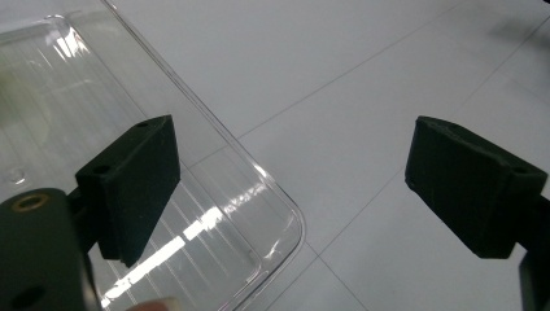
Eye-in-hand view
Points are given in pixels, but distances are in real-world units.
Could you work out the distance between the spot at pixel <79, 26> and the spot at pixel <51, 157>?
0.123 meters

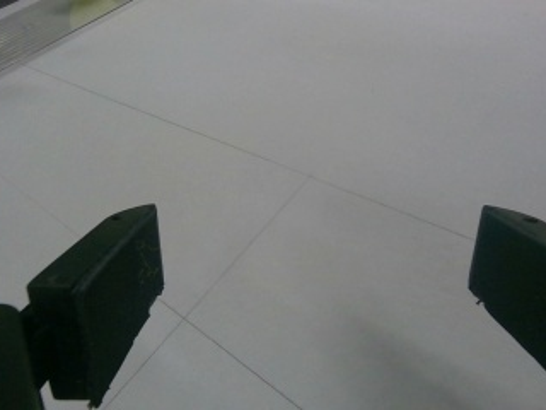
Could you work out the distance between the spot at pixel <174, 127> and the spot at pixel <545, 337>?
0.228 meters

